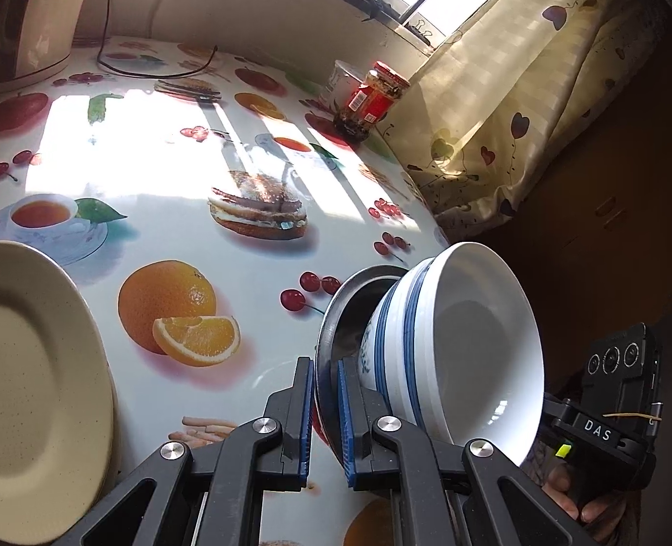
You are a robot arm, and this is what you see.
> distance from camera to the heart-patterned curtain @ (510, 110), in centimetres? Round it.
about 54 cm
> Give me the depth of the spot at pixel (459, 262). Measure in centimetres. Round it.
about 14 cm
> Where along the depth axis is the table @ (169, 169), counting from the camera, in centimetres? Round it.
about 22 cm
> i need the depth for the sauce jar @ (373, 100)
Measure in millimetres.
about 401 mm
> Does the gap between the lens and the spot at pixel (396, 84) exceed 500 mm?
no
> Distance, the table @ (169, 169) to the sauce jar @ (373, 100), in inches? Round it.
about 13 in
